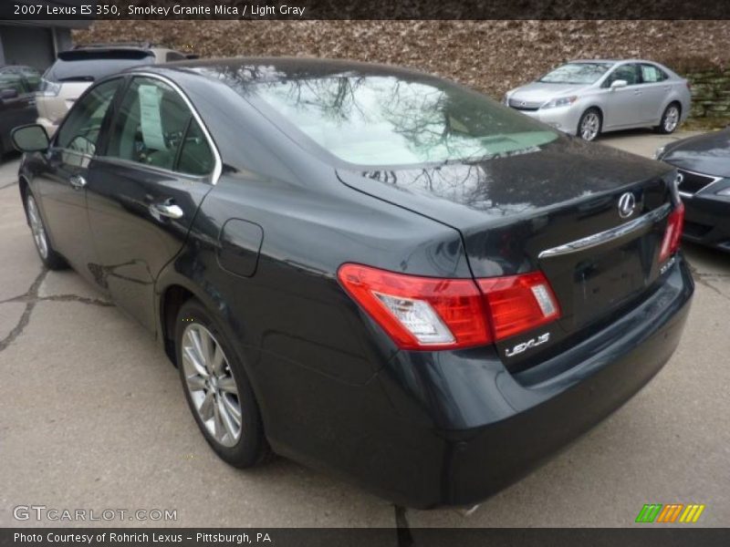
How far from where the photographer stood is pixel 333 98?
99.7 inches

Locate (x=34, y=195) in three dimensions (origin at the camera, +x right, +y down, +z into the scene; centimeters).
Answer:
(-234, -55, 425)

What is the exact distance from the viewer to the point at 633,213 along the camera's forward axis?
80.9 inches

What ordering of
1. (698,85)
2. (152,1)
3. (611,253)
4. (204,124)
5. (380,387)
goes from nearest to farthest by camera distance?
(380,387)
(611,253)
(204,124)
(698,85)
(152,1)

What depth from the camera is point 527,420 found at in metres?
1.70

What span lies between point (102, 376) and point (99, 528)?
1119mm

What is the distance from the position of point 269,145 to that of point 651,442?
6.73 feet

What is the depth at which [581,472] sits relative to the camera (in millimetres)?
2453

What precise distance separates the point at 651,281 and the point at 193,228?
5.68ft

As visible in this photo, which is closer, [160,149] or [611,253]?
[611,253]

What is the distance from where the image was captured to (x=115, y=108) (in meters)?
3.20

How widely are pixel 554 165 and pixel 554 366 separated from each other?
0.78m

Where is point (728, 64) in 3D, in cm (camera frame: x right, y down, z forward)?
(848, -489, 1405)

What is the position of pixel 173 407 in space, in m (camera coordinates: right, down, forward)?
(-0.93, 0.65, 2.92)

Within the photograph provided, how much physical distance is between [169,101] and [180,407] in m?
1.44

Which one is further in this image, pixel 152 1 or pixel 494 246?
pixel 152 1

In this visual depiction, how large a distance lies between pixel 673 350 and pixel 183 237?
6.48 ft

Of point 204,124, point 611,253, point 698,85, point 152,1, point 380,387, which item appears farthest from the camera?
point 152,1

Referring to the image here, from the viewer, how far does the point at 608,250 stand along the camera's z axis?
1961 millimetres

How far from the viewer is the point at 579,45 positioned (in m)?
16.0

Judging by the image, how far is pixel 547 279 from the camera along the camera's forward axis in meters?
1.78

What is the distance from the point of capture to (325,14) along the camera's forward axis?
17.8 meters

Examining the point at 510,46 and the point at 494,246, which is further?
the point at 510,46
